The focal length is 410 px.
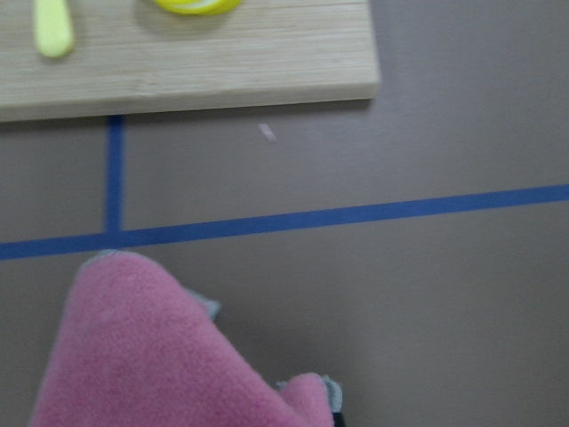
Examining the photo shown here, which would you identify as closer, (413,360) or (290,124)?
(413,360)

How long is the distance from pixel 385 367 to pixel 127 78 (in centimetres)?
22.7

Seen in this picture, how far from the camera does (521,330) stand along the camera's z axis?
8.94 inches

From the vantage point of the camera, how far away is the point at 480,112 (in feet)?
0.880

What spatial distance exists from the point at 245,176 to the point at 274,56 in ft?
0.261

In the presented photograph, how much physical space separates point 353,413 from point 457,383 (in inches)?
2.28

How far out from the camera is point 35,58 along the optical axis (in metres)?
0.257

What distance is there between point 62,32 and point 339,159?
189 mm

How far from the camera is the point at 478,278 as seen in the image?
0.235 m

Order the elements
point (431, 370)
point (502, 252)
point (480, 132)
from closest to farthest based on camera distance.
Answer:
1. point (431, 370)
2. point (502, 252)
3. point (480, 132)

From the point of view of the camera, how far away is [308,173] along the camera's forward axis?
0.832ft

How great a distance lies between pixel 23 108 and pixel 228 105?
124mm

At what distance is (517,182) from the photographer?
25.4 cm

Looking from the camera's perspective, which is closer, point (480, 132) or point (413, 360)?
point (413, 360)

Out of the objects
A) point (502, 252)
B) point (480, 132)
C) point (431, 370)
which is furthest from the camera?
point (480, 132)

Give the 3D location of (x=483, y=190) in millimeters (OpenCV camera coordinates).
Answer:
(121, -13, 252)

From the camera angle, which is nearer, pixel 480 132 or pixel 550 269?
pixel 550 269

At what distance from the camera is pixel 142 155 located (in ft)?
0.838

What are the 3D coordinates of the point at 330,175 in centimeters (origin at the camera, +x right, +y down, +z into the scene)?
(2.8, -2.2, 25.3)

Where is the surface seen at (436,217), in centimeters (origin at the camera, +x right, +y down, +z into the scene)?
(9.1, 0.3, 24.6)

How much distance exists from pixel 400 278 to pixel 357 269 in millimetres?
25

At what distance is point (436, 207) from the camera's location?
24.8cm

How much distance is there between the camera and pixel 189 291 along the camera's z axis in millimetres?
231
